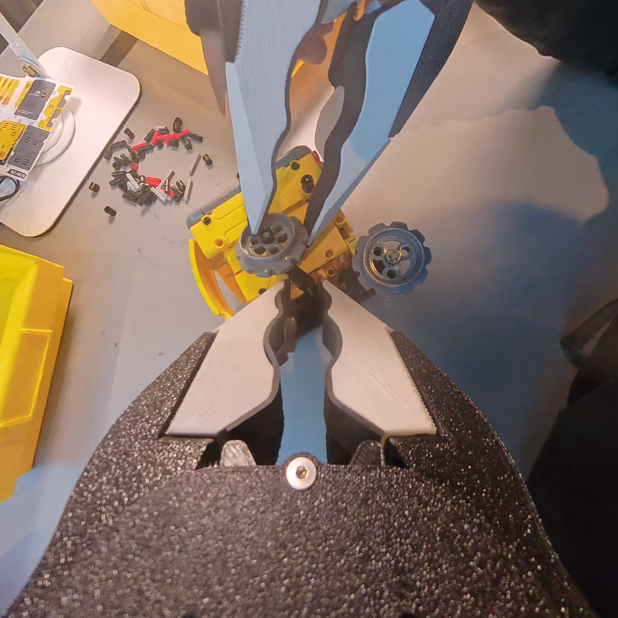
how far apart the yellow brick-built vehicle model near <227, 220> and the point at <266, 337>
I'd say 10.1 centimetres.
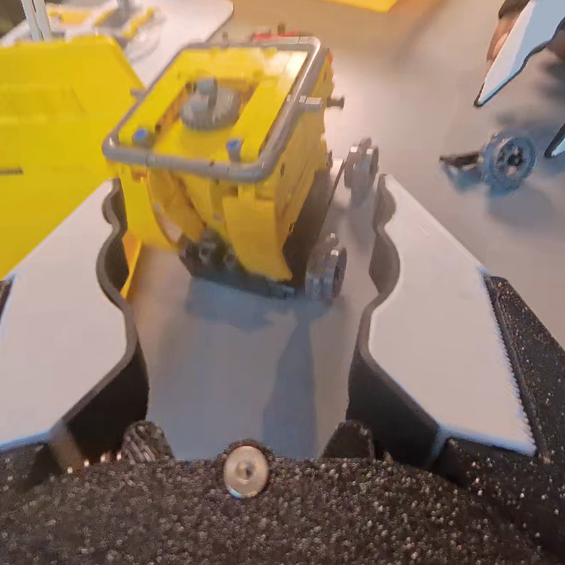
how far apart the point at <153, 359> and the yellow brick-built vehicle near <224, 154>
I'd say 13.1 centimetres.
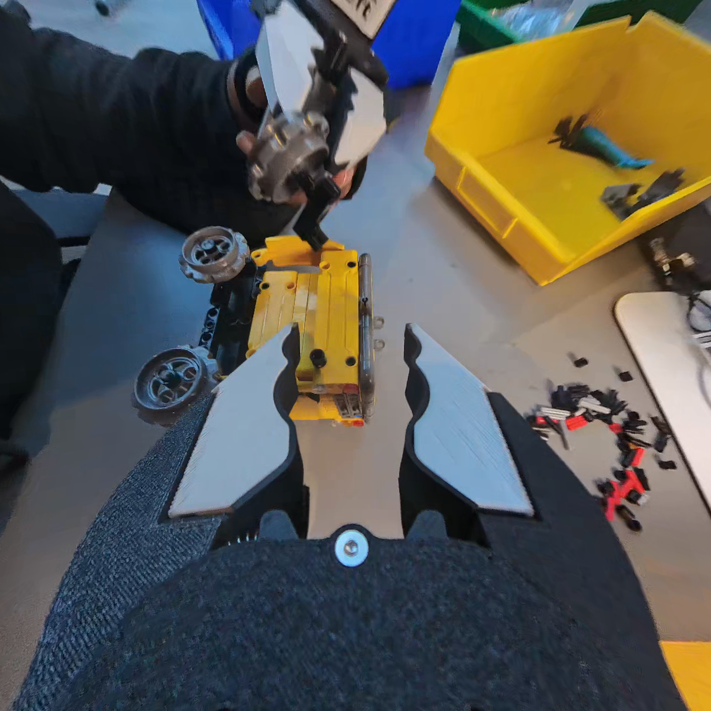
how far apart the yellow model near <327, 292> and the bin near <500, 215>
I'd say 21.4 centimetres.
